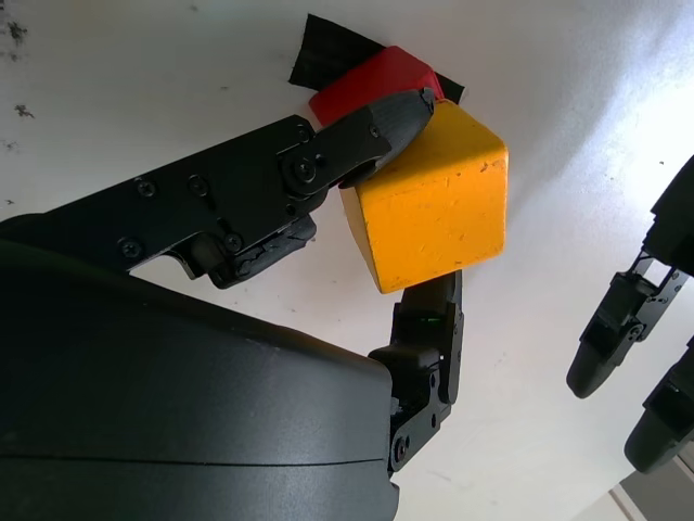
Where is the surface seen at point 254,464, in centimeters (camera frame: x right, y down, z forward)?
(-1.5, 3.1, 6.4)

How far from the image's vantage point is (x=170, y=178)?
0.253 ft

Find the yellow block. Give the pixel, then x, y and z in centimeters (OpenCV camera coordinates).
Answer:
(434, 201), at (2.4, -1.9, 13.3)

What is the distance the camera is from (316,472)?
0.074m

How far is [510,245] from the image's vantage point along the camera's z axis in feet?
0.959

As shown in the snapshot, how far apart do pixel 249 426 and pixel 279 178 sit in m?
0.050

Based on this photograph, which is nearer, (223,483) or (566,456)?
(223,483)

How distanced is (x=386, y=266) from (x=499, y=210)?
0.042 meters

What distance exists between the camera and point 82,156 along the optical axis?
19.0 centimetres

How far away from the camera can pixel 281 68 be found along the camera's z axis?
0.615 ft

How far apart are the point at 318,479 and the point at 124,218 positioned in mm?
56

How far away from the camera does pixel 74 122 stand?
0.181 meters

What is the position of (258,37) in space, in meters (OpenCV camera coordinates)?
(-0.041, -0.094, 0.178)

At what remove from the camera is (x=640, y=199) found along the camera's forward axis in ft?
0.966

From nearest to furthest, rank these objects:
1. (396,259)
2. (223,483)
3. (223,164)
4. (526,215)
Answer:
(223,483) < (223,164) < (396,259) < (526,215)

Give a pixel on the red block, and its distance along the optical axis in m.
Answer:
(369, 81), 0.175 m

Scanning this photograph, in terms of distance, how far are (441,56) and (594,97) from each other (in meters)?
0.098

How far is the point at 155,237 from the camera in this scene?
0.075 meters

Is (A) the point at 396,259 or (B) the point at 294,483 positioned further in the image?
(A) the point at 396,259
